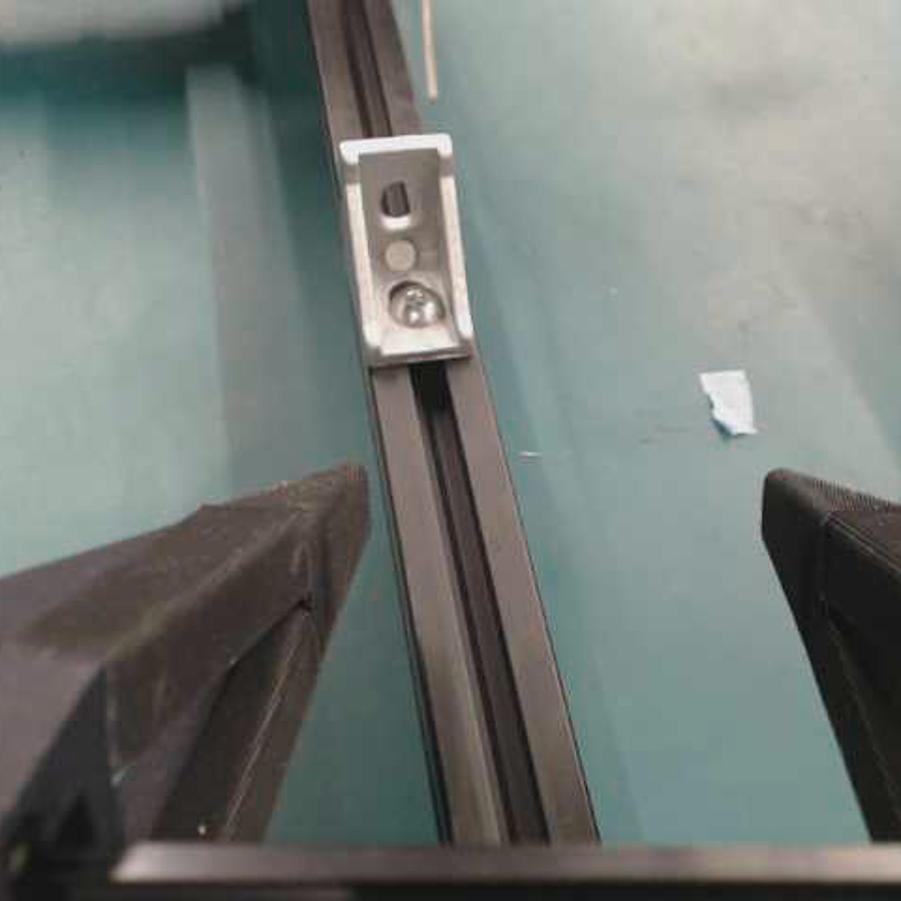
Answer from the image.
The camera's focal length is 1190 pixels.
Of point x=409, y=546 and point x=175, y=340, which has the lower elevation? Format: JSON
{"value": "point x=175, y=340"}

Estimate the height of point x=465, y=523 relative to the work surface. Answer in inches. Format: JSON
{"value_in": 1.3}

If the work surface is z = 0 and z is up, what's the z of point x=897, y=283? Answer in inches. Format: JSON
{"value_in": 0.0}

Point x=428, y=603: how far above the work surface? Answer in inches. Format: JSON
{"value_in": 1.4}

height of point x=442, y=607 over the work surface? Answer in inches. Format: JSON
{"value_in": 1.5}

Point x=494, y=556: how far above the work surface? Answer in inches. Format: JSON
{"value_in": 1.5}

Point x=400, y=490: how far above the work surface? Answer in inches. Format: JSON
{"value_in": 1.5}

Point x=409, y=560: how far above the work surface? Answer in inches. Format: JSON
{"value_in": 1.5}

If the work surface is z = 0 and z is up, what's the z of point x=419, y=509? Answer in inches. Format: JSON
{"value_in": 1.5}

